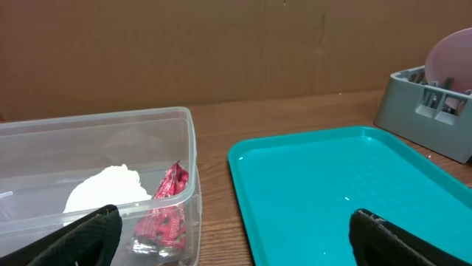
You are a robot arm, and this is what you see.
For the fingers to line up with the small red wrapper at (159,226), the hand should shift 6.5 centimeters left.
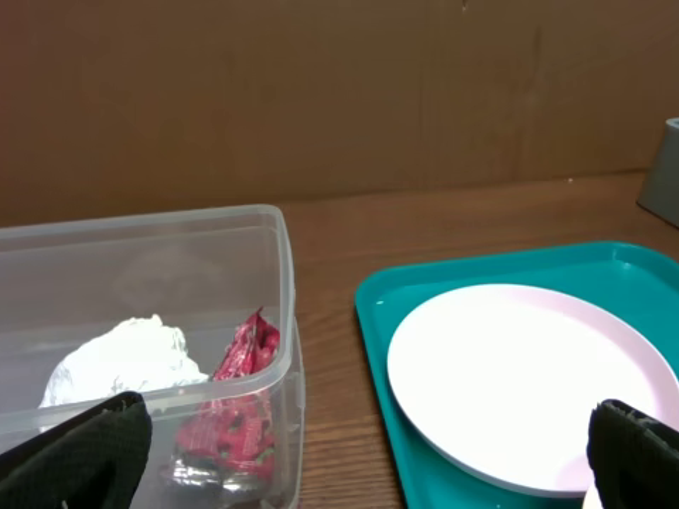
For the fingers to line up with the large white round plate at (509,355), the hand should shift 10.2 centimeters right.
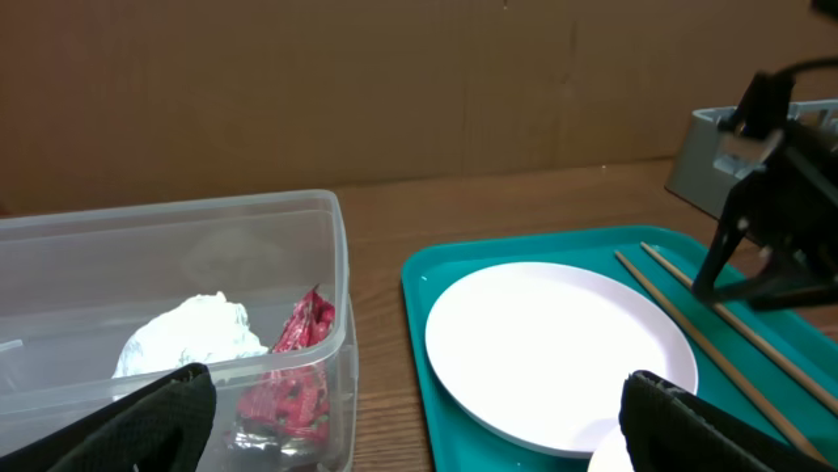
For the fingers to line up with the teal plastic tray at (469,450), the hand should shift 3.0 centimeters right.
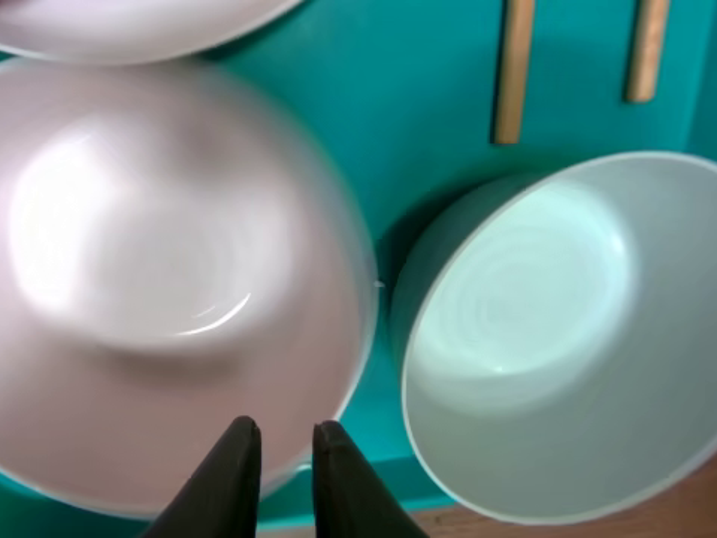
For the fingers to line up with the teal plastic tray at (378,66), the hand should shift 2.9 centimeters right.
